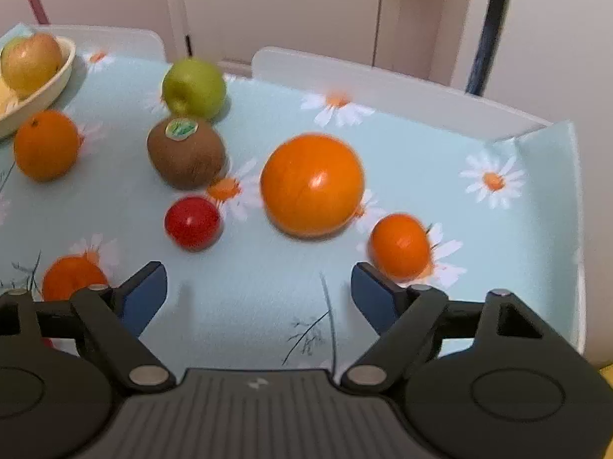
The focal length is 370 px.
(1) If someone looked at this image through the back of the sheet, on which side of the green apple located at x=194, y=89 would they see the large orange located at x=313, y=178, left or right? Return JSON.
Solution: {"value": "left"}
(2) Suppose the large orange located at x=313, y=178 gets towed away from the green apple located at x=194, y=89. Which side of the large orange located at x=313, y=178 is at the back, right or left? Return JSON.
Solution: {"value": "left"}
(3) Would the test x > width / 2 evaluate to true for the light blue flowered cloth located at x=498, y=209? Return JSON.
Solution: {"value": "yes"}
